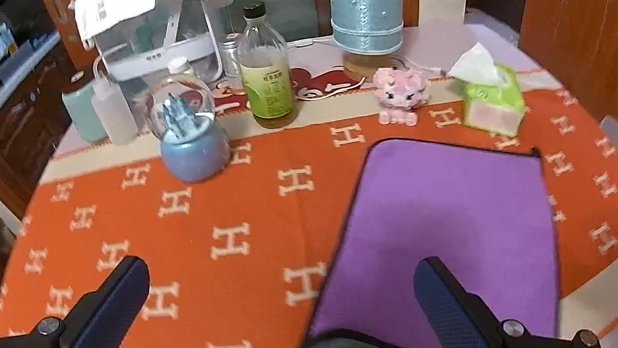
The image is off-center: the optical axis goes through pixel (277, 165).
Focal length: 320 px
where is the blue lamp relative to the camera? answer as x, y, z in cm, using x right, y down, z forward.
Answer:
14.2, -25.6, 45.6
Roughly where is the pink toy relative to the camera, in cm? Use x right, y down, z forward for the axes and give x, y, z.
Answer:
18.3, -11.5, 43.5
Where would the bottle be in the camera's coordinate system (x right, y down, z forward)? Give x, y, z in cm.
Answer:
-1.4, -14.0, 42.4
Along the camera axes (x right, y down, z forward), how far is the blue snow globe from the camera in each direction? Give signed values in cm.
Answer:
-11.7, -4.5, 41.2
